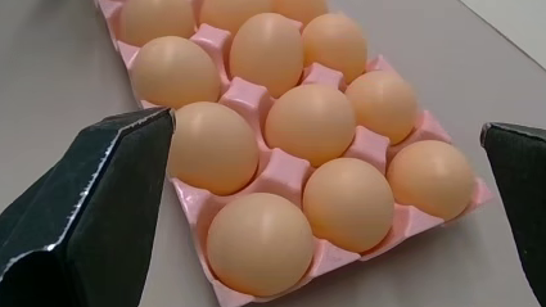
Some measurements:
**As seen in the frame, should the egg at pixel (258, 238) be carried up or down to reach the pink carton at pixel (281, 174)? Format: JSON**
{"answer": "up"}

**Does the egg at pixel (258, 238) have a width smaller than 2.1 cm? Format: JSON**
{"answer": false}

